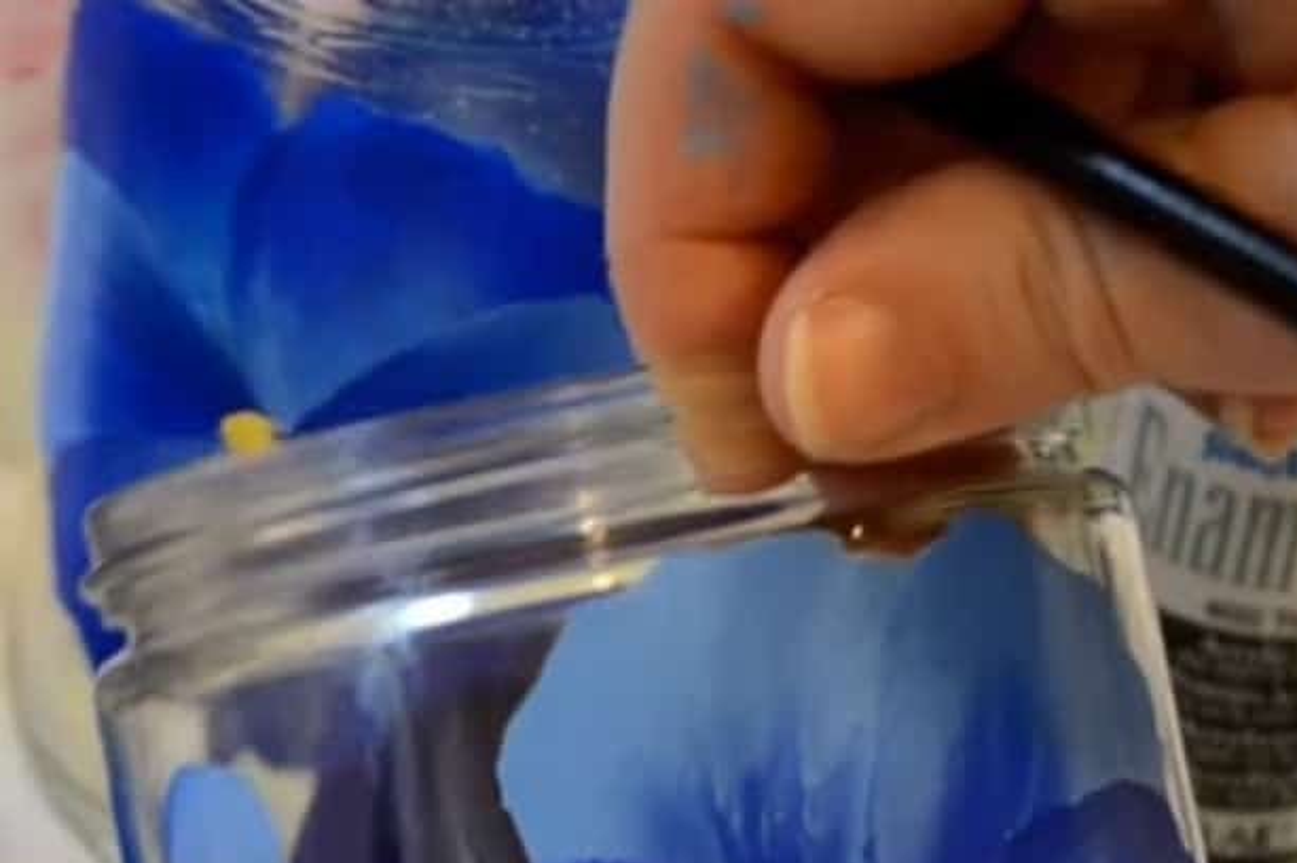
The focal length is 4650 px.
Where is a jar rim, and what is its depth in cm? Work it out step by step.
Location: (464, 506)
Endpoints: (92, 548), (1073, 430)
Size in the image = sqrt((1073 - 92)^2 + (548 - 430)^2) = 988 px
Physical size: about 8.6 cm
Depth = focal length * physical size / size in the image = 4650 * 8.6 / 988 = 40.5 cm
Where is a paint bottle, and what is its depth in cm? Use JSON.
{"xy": [1274, 625], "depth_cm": 53.1}
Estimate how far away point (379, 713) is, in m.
0.403
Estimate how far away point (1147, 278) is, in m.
0.387
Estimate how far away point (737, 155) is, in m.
0.399
